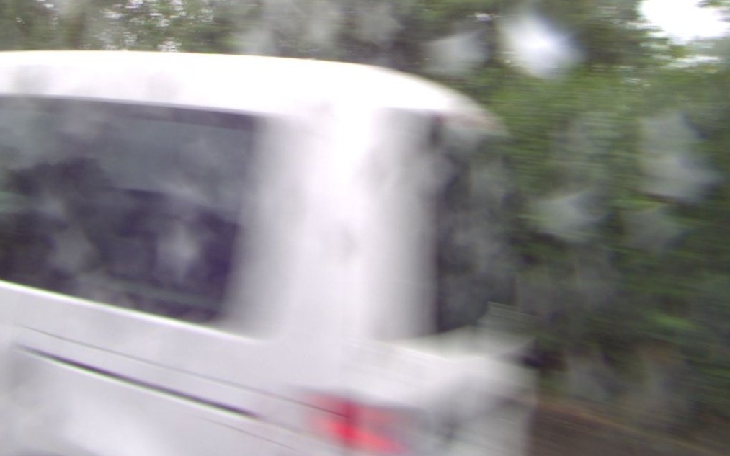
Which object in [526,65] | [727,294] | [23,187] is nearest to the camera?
[23,187]

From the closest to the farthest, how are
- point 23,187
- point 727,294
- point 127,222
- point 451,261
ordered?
point 127,222, point 23,187, point 451,261, point 727,294

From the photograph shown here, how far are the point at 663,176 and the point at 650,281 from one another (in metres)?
0.70

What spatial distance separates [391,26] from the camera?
5934 mm

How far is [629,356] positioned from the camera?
17.9ft

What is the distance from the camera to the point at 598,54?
795 centimetres

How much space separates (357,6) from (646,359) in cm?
336

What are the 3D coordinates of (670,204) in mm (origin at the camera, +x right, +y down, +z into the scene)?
(2088, -174, 5356)

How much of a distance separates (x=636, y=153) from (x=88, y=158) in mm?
4747

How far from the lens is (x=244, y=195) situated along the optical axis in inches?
68.7

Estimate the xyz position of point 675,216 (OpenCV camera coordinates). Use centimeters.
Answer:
(200, -9, 505)

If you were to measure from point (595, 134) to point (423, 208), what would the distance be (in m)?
4.19

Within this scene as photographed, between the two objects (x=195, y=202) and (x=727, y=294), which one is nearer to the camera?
(x=195, y=202)

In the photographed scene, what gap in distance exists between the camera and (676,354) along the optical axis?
204 inches

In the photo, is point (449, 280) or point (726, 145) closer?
point (449, 280)

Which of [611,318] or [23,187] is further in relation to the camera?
[611,318]

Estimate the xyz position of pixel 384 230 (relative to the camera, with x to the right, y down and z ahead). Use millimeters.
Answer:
(38, 4, 1690)

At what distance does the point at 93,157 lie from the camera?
1.98 m

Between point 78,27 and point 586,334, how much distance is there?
577cm

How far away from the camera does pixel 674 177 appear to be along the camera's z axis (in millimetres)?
5262

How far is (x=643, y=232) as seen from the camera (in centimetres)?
529

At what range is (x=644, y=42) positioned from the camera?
7.64 meters

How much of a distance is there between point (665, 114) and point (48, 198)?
4.36 metres
